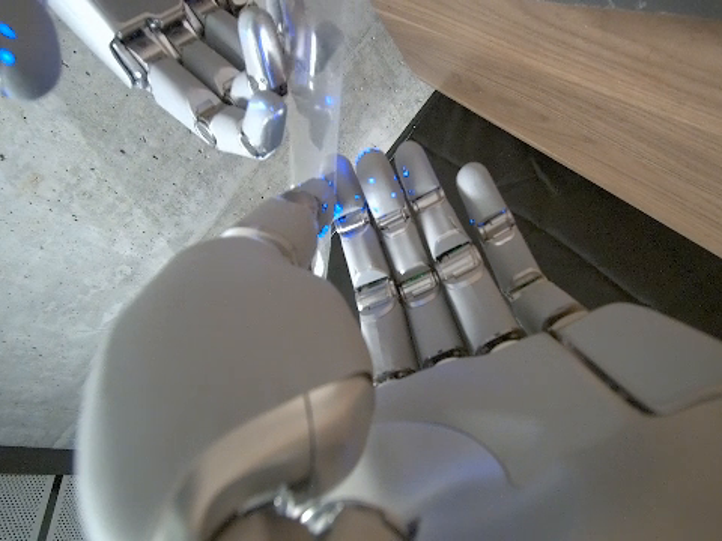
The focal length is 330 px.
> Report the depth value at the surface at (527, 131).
50.9 centimetres.
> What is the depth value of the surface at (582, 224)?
44.1 centimetres.
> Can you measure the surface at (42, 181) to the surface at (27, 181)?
2.3 centimetres.
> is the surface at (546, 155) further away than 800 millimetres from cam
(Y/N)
N.
